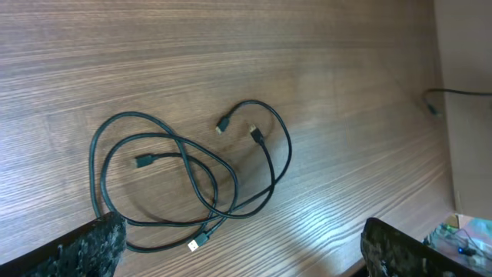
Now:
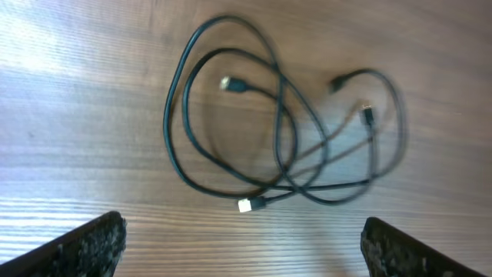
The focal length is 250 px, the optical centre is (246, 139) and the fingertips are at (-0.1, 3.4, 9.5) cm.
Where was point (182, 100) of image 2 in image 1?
[101, 191]
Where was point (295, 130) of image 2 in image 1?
[208, 169]
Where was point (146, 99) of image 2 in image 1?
[73, 203]
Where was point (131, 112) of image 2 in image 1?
[64, 220]
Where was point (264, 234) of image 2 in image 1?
[221, 257]
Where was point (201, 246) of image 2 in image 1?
out of view
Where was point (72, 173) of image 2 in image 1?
out of view
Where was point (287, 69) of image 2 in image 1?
[179, 129]
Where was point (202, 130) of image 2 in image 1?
[131, 205]
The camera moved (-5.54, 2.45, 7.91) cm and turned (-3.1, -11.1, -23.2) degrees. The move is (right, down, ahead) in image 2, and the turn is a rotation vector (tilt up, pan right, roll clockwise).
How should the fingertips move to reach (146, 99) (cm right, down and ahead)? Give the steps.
Match in image 1: (73, 203)
Lens distortion: small
Corrected for the turn = (73, 203) rotated by (3.1, 11.1, 23.2) degrees = (130, 127)
Parallax in y = 127 - 99 = 28 px
Pixels from centre = 127 - 139 = -12 px
Depth = (focal length × move down - pixels from centre × move ahead) / parallax = (250 × 2.45 - (-12) × 7.91) / 28 = (612.5 - (-94.92)) / 28 = 707.42 / 28 = 25.3 cm
Right of the camera = (x - centre x) × depth / focal length = (146 - 246) × 25.3 / 250 = -10.1 cm
Down from the camera = (y - centre y) × depth / focal length = (99 - 139) × 25.3 / 250 = -4.0 cm
From the fingertips = (right, down, depth) - fingertips = (-10.1, -4.0, 25.3) - (-0.1, 3.4, 9.5) = (-10.0, -7.4, 15.8) cm
Is that point where the fingertips would close? no
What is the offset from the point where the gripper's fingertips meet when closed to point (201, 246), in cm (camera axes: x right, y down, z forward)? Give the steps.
Match in image 1: out of view, so can't triangulate
Estimated depth ≈ 30.3 cm
Right of the camera = (x - centre x) × depth / focal length = (201 - 246) × 30.3 / 250 = -5.5 cm
Down from the camera = (y - centre y) × depth / focal length = (246 - 139) × 30.3 / 250 = 13.0 cm
From the fingertips = (right, down, depth) - fingertips = (-5.5, 13.0, 30.3) - (-0.1, 3.4, 9.5) = (-5.4, 9.6, 20.8) cm
Is that point where the fingertips would close? no
